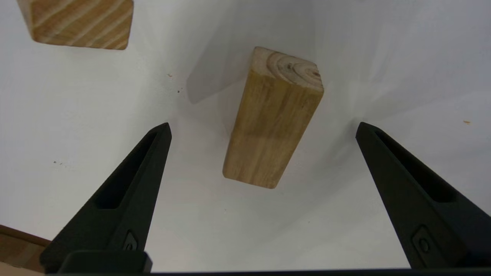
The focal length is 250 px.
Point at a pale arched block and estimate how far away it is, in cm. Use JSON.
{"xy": [274, 119], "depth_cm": 10.2}
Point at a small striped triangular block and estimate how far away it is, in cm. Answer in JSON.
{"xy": [80, 23], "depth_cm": 10.1}
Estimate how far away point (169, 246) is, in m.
0.247
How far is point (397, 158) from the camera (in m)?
0.098
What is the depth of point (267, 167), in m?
0.120
